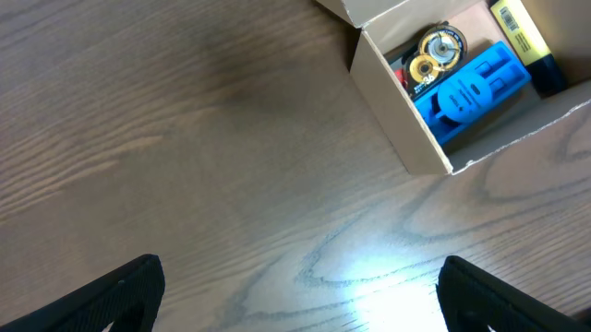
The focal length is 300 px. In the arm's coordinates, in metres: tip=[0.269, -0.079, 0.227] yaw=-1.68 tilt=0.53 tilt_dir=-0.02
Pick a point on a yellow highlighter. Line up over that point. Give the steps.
Yellow highlighter: pixel (518, 26)
Spot straight below the gripper: (307, 213)
Gap right in the image ~ 0.218 m
Gap up in the image ~ 0.198 m
Image right, in the arm's axes = (cos(yaw), sin(yaw)) = (cos(-1.68), sin(-1.68)) = (-0.109, -0.994)
Image up, in the arm's axes = (-sin(yaw), cos(yaw)) = (0.994, -0.109)
Move = gap right * image right + gap up * image up = 0.218 * (-0.109, -0.994) + 0.198 * (0.994, -0.109) = (0.173, -0.238) m
New position = tip + move = (0.269, -0.079) + (0.173, -0.238) = (0.442, -0.317) m
Length of the move = sqrt(0.173**2 + (-0.238)**2) = 0.294 m
Lined up before moving (within 0.02 m)? 0.294 >= 0.02, so no
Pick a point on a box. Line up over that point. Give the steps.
Box: pixel (391, 19)
Spot straight below the gripper: (307, 213)
Gap right in the image ~ 0.071 m
Gap up in the image ~ 0.170 m
Image right, in the arm's axes = (cos(yaw), sin(yaw)) = (cos(-1.68), sin(-1.68)) = (-0.109, -0.994)
Image up, in the arm's axes = (-sin(yaw), cos(yaw)) = (0.994, -0.109)
Move = gap right * image right + gap up * image up = 0.071 * (-0.109, -0.994) + 0.170 * (0.994, -0.109) = (0.161, -0.089) m
New position = tip + move = (0.269, -0.079) + (0.161, -0.089) = (0.430, -0.168) m
Length of the move = sqrt(0.161**2 + (-0.089)**2) = 0.184 m
Lined up before moving (within 0.02 m)? 0.184 >= 0.02, so no
